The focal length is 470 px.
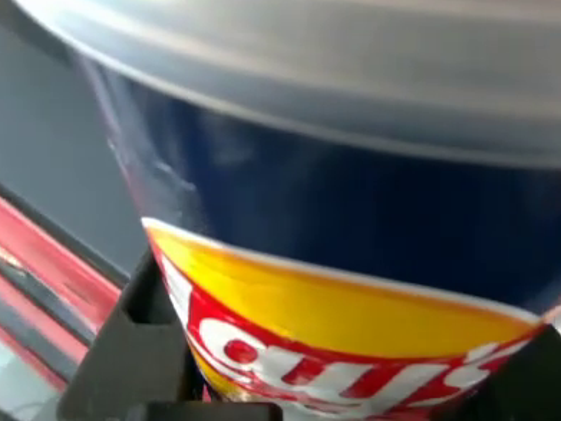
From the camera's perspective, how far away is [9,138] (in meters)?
0.385

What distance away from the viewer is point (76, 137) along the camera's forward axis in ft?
1.283

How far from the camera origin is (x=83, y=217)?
344 mm

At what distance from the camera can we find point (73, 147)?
383 millimetres

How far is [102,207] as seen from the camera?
1.148 ft

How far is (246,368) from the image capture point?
7.1cm

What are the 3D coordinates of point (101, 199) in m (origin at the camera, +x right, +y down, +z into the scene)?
(-0.136, -0.009, 0.354)

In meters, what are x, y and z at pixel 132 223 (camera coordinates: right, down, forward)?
(-0.108, 0.009, 0.343)

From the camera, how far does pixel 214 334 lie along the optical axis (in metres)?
0.068

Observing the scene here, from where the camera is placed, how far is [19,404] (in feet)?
3.624
